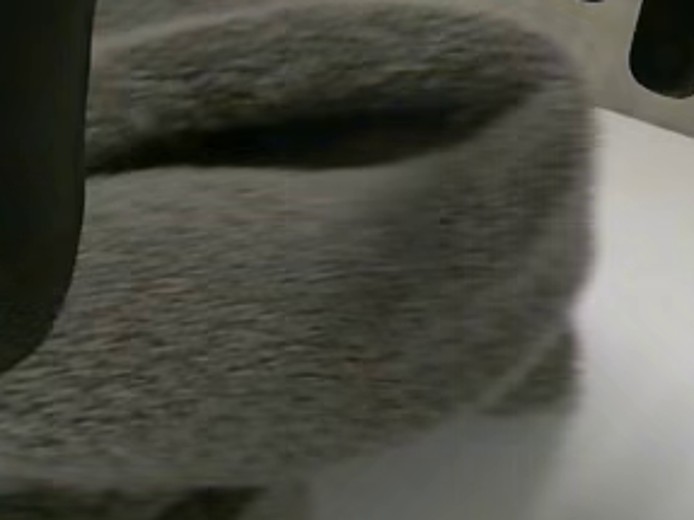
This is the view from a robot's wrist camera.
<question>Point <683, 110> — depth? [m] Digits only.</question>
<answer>0.626</answer>
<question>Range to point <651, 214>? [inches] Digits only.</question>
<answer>19.8</answer>
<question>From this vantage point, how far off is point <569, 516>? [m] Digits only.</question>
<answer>0.324</answer>
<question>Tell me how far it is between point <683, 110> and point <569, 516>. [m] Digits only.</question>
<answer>0.387</answer>
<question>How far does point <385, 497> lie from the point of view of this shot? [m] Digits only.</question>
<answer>0.327</answer>
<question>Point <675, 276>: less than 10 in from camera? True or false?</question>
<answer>false</answer>
